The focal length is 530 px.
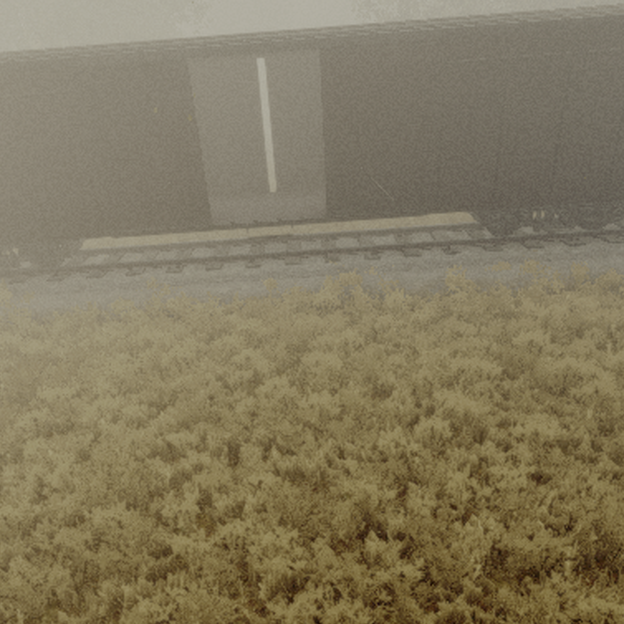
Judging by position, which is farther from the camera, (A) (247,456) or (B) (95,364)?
(B) (95,364)

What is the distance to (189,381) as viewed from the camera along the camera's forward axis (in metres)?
8.92

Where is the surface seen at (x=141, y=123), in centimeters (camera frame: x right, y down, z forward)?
(-373, -400, 1228)

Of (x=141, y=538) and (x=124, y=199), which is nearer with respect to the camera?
(x=141, y=538)

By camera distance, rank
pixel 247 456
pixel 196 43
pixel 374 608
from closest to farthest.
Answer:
pixel 374 608, pixel 247 456, pixel 196 43

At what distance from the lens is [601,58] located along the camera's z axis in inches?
478

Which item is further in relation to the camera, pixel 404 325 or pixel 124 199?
pixel 124 199

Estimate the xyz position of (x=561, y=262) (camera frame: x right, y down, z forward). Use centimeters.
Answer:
(611, -112, 1339)

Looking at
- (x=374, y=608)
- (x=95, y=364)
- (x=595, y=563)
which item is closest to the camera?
(x=374, y=608)

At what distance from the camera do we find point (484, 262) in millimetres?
13606

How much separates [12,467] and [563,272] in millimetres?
12020

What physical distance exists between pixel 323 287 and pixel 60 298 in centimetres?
651

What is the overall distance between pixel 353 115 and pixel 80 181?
6361mm

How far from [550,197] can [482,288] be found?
278 centimetres

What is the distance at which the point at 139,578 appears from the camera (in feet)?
17.2

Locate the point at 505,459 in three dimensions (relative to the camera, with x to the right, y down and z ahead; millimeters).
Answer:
(2612, 2011, 6964)

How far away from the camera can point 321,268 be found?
13732 millimetres

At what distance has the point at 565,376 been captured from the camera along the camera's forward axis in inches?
352

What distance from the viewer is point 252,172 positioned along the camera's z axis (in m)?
16.1

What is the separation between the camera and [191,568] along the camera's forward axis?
5473mm

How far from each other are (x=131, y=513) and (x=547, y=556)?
5.00m

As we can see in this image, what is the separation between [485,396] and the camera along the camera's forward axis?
8.34m
